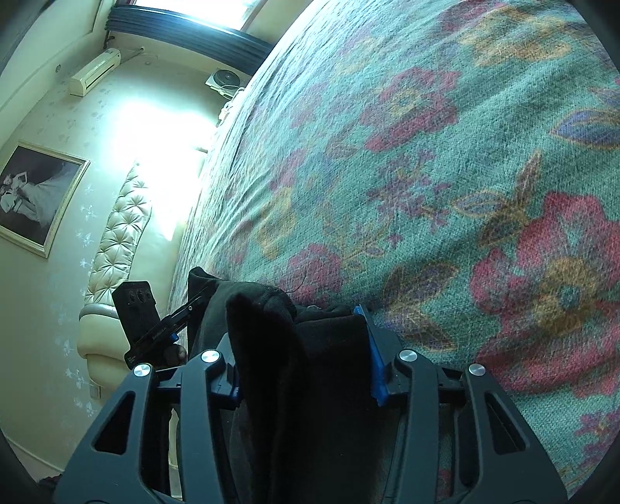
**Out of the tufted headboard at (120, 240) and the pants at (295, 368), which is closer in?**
That would be the pants.

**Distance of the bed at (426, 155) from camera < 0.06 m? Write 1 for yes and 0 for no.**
0

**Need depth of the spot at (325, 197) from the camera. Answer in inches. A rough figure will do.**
7 in from the camera.

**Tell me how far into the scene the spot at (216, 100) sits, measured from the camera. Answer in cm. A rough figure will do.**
The spot at (216, 100) sits about 202 cm away.

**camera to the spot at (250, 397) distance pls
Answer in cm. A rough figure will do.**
I'd say 8 cm.

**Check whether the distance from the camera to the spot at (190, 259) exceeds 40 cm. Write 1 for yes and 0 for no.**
1

